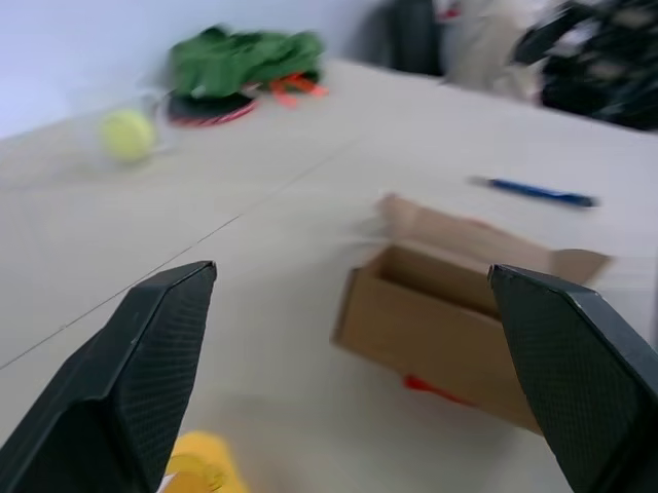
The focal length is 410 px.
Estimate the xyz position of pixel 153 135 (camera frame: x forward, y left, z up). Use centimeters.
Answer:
(53.8, 23.2, 15.1)

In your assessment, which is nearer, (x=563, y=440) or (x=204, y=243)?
(x=563, y=440)

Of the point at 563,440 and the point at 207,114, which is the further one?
the point at 207,114

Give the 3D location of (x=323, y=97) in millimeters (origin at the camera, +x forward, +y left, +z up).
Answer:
(691, 5, 259)

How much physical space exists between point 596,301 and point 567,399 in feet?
0.060

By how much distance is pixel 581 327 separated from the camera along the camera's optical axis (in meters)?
0.067

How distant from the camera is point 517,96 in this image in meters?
0.763

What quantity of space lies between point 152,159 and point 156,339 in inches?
20.13

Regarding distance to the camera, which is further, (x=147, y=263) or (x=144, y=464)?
(x=147, y=263)

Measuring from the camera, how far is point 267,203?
17.64 inches

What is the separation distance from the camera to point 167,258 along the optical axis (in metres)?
0.378

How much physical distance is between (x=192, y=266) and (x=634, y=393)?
0.086 metres

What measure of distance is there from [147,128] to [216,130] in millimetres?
98

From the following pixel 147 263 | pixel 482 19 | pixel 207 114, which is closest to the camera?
pixel 147 263

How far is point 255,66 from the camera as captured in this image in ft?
2.293

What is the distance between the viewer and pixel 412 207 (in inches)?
13.51

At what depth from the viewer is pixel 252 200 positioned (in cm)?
45.4

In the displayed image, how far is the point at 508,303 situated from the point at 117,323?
0.082 m

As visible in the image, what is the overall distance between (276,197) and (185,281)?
0.382 meters

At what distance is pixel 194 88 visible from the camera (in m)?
0.677

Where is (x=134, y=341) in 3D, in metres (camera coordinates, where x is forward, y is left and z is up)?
(0.062, 0.030, -0.015)

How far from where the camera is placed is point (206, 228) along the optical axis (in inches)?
16.28

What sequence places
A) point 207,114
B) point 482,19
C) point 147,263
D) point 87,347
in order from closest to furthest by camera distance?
1. point 87,347
2. point 147,263
3. point 207,114
4. point 482,19
